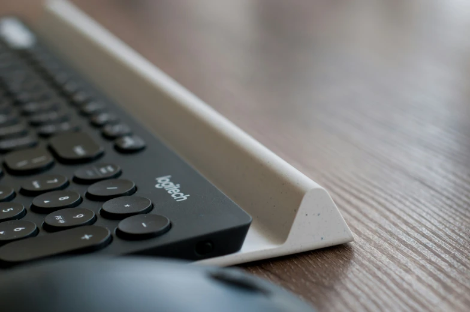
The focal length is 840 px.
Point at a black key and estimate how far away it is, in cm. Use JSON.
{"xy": [75, 148], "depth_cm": 27.6}
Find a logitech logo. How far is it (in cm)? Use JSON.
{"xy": [171, 188], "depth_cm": 24.7}
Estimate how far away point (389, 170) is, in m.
0.298
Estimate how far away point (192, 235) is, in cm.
22.0
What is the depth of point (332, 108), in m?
0.368
